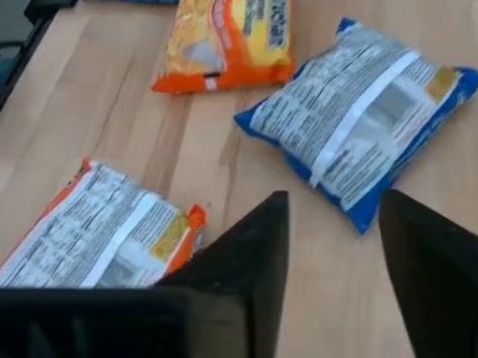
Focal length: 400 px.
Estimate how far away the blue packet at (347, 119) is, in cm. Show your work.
Real size ≈ 11.4 cm
Opposite edges: (299, 174), (410, 48)
Size in the image = sqrt((410 - 299)^2 + (174 - 48)^2) = 168 px
Distance from the camera = focal length * real size / size in the image = 400 * 11.4 / 168 = 27.1 cm
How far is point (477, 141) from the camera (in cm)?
27.6
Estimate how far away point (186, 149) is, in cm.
30.4
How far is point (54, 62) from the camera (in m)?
0.381
